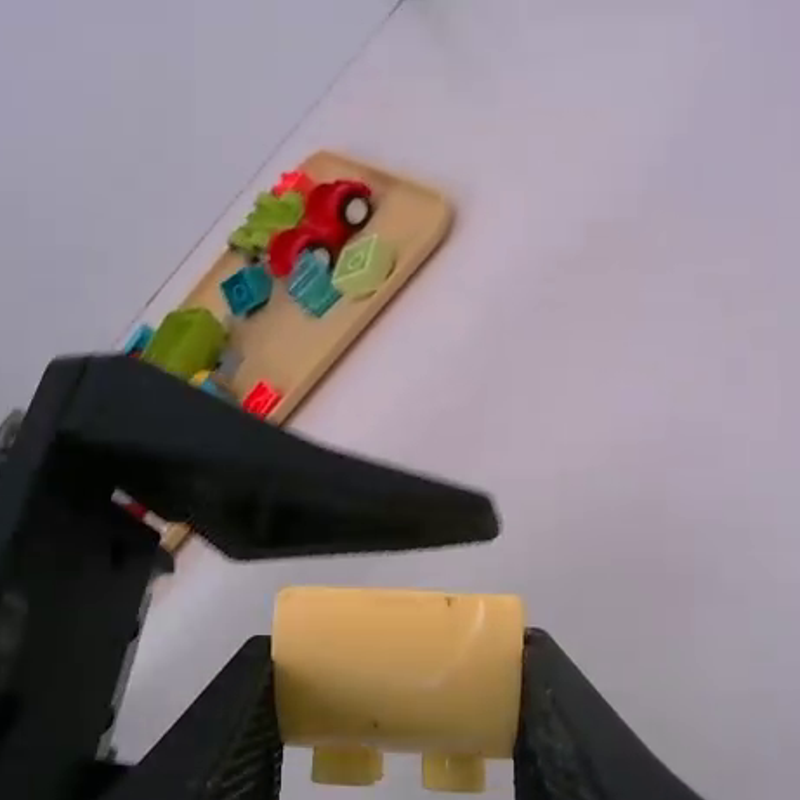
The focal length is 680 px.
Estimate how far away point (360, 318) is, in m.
0.448
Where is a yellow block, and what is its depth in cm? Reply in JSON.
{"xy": [398, 663], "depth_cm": 8.5}
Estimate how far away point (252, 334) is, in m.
0.551
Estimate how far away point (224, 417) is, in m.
0.126
